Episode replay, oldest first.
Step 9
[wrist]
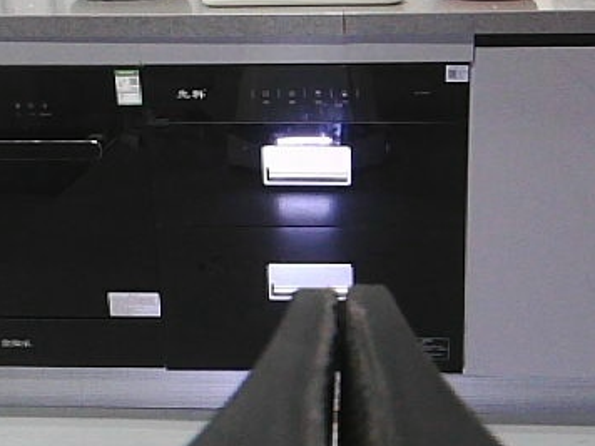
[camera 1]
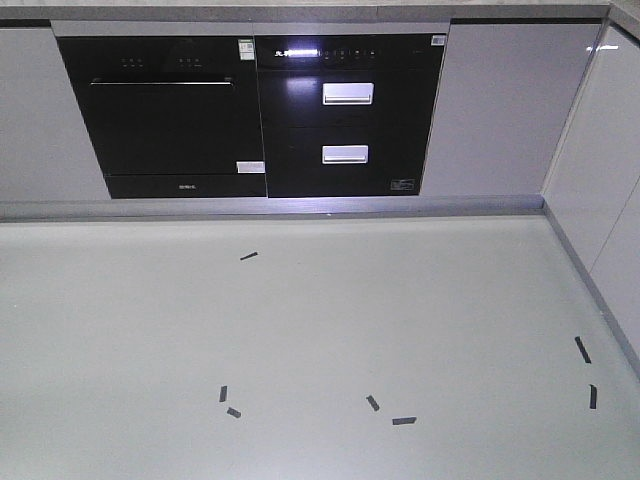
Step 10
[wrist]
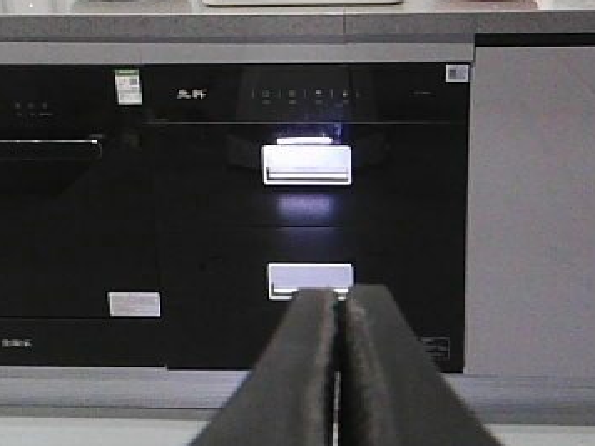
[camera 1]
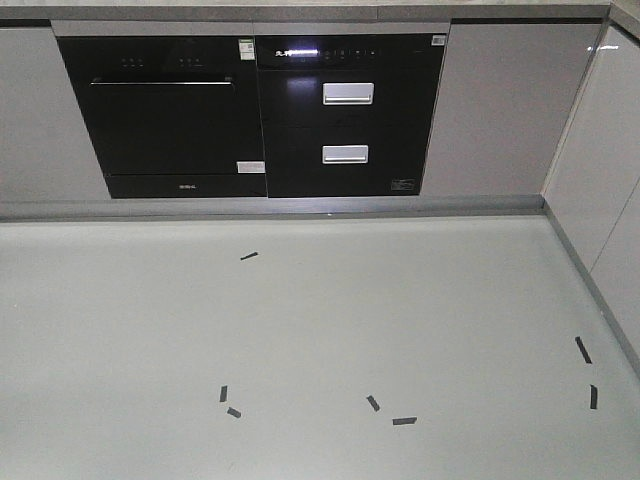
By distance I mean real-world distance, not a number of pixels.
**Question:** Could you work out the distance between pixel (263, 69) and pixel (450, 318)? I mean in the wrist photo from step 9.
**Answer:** About 60 cm apart.

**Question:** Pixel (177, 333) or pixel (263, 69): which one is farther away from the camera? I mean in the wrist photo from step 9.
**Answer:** I'd go with pixel (177, 333).

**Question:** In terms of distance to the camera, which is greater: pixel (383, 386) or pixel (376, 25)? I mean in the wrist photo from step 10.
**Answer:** Pixel (376, 25) is further away.

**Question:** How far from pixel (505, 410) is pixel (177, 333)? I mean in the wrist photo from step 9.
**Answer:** Close to 67 cm.

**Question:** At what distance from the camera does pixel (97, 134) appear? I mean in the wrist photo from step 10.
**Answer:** Close to 152 cm.

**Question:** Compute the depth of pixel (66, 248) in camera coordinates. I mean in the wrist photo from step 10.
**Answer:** 162 cm from the camera.

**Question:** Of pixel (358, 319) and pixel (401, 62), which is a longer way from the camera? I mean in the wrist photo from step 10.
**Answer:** Pixel (401, 62) is the more distant one.

